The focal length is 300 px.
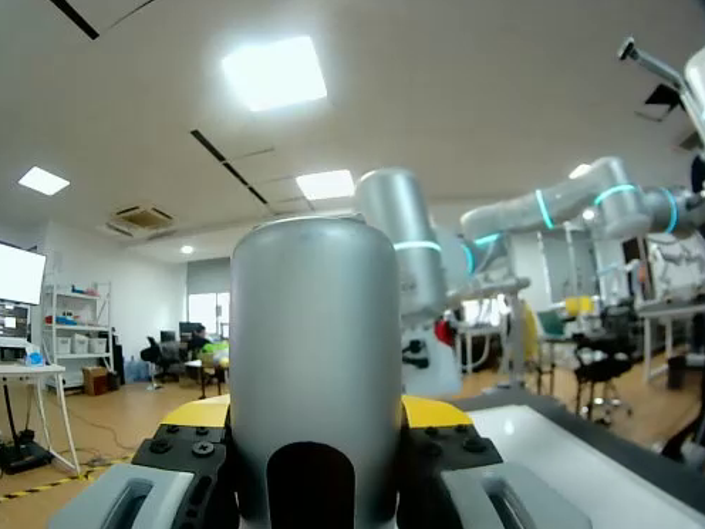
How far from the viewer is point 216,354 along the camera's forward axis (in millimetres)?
2050

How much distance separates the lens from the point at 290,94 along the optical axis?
1.874 m

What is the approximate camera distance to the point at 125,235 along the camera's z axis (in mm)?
3950

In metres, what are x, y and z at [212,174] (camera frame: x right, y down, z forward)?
(-1.477, -0.980, 2.872)

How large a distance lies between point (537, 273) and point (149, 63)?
6.258 m

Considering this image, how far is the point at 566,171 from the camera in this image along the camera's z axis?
10.573ft

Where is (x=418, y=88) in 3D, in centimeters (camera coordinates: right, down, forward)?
(53.9, -135.0, 200.9)

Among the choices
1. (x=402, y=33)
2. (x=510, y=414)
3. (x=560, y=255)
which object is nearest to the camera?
(x=510, y=414)

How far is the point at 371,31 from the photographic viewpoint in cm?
146.1

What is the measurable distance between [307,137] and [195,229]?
2.719 meters

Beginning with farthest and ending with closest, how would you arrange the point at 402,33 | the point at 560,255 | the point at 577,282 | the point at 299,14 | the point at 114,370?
the point at 560,255 → the point at 577,282 → the point at 114,370 → the point at 402,33 → the point at 299,14

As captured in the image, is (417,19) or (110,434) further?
(110,434)

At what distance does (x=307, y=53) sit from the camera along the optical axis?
1.522 meters

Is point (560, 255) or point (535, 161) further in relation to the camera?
point (560, 255)

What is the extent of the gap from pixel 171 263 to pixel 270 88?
4.980m

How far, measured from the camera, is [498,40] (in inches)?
56.95

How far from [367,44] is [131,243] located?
4897mm

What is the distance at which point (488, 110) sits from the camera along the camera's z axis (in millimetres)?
2219

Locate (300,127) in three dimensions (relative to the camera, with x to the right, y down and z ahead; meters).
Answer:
(-0.425, -1.184, 2.376)

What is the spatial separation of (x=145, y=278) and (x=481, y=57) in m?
5.971

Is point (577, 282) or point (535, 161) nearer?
point (535, 161)

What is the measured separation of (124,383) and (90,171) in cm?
348.2

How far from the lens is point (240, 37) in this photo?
4.456ft
